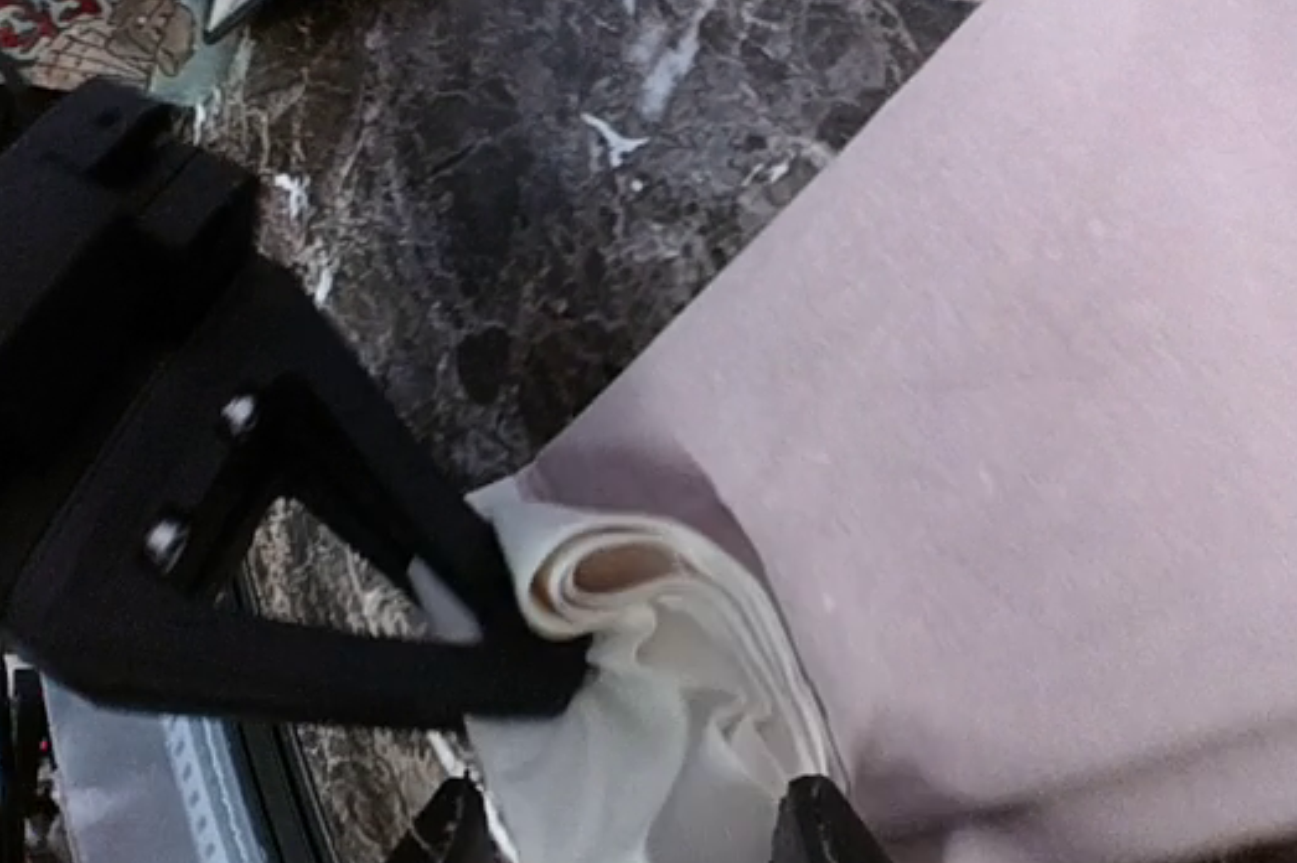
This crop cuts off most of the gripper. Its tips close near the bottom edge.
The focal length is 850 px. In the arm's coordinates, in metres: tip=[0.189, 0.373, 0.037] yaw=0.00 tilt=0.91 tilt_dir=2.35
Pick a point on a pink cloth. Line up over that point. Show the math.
Pink cloth: pixel (1057, 410)
Going straight down, the gripper lands at: (711, 824)
Offset right in the picture ≈ 0.044 m
Offset up in the picture ≈ 0.053 m
Picture right, in the arm's axes = (cos(yaw), sin(yaw)) = (cos(0.00), sin(0.00)) = (1.000, 0.000)
Picture up, in the arm's axes = (-sin(yaw), cos(yaw)) = (0.000, 1.000)
Move = offset right · picture right + offset up · picture up = 0.044 · (1.000, 0.000) + 0.053 · (0.000, 1.000) = (0.044, 0.053) m
Goal = tip + move = (0.189, 0.373) + (0.044, 0.053) = (0.233, 0.426) m
Distance to move = √(0.044² + 0.053²) = 0.069 m
Lined up before the move (within 0.02 m)? 0.069 ≥ 0.02, so no
